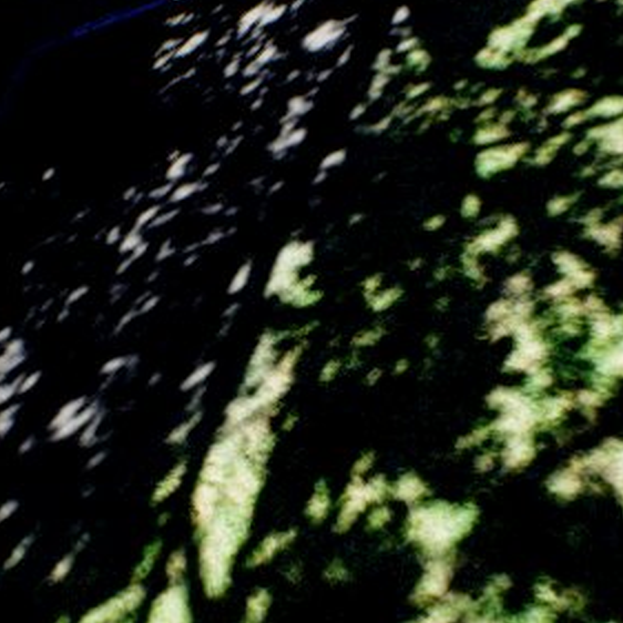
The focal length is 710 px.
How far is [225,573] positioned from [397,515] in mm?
1283

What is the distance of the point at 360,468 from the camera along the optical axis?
4955mm

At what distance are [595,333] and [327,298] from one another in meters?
2.23

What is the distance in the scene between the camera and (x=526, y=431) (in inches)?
184

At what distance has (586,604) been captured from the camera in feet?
12.6

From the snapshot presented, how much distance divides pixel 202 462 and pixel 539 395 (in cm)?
259

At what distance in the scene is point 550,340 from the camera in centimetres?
508

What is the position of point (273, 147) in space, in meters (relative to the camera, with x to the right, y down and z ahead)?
(-0.42, -1.77, 8.05)

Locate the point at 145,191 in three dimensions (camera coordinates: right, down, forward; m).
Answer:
(-1.95, -1.36, 8.46)

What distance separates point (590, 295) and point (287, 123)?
14.2 feet

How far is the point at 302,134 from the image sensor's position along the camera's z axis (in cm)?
800

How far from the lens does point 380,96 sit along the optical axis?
7.90 m

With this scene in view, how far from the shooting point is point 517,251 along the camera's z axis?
226 inches

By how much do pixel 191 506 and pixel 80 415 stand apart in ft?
5.63

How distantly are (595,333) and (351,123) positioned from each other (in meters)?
3.86

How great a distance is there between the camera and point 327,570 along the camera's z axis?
4.54 m

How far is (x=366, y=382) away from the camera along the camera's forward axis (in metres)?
5.44

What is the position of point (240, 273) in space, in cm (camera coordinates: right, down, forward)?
(-68, -33, 685)
